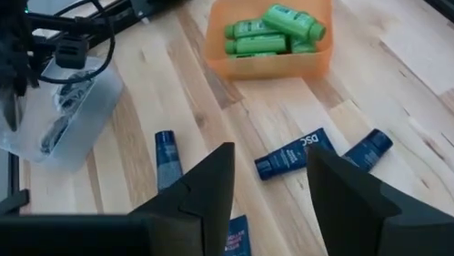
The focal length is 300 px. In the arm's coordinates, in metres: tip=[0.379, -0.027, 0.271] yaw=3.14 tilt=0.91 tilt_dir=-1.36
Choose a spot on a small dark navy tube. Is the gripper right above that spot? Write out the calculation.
Small dark navy tube: at (284, 161)
Where the gripper would land: (314, 237)
Offset right in the picture ≈ -0.027 m
Offset up in the picture ≈ 0.088 m
Picture right, in the arm's axes = (cos(yaw), sin(yaw)) = (cos(3.14), sin(3.14)) = (-1.000, 0.002)
Picture up, in the arm's axes = (-sin(yaw), cos(yaw)) = (-0.002, -1.000)
Move = offset right · picture right + offset up · picture up = -0.027 · (-1.000, 0.002) + 0.088 · (-0.002, -1.000) = (0.027, -0.088) m
New position = tip + move = (0.379, -0.027) + (0.027, -0.088) = (0.406, -0.115) m
Distance to move = √(0.027² + (-0.088)²) = 0.092 m
Lined up (within 0.02 m)? 0.092 ≥ 0.02, so no
